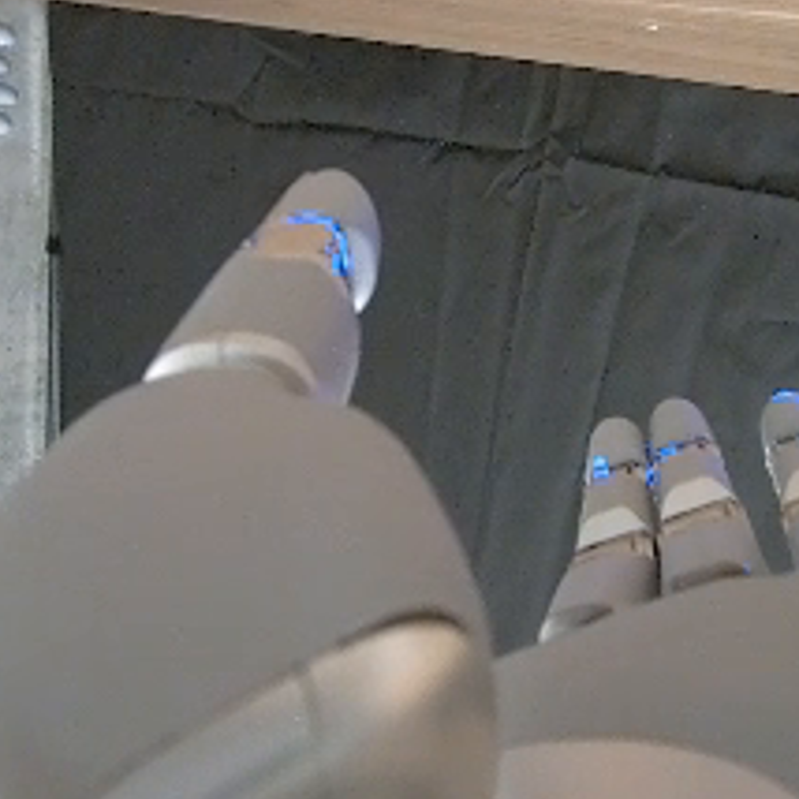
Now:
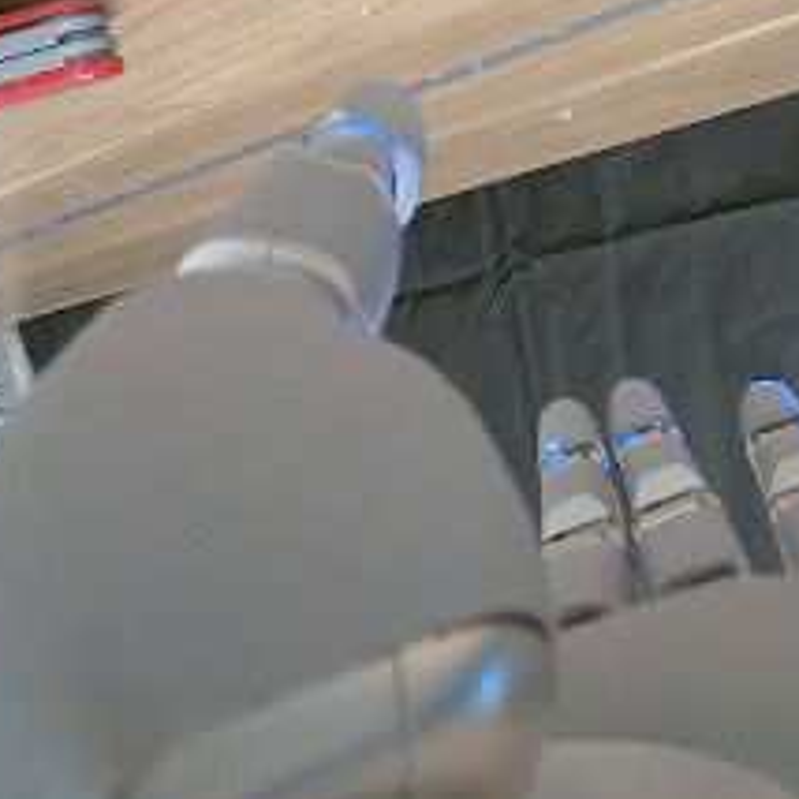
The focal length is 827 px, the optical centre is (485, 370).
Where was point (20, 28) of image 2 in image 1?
out of view
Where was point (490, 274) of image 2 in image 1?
[524, 155]
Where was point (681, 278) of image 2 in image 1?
[703, 240]
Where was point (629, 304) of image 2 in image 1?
[644, 243]
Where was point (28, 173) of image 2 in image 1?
out of view
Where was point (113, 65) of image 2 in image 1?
out of view
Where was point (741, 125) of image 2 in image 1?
out of view
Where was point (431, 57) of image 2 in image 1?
out of view
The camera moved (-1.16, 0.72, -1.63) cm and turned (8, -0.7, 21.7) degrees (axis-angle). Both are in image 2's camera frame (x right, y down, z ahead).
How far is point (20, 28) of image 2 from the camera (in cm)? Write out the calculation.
Same point in image 1: out of view, so can't triangulate
Estimated depth ~ 31.3 cm
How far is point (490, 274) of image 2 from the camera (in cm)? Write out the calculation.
Same point in image 1: (524, 155)
Lens distortion: small, but non-square pixels can throw off triangulation
Estimated depth ~ 86.8 cm
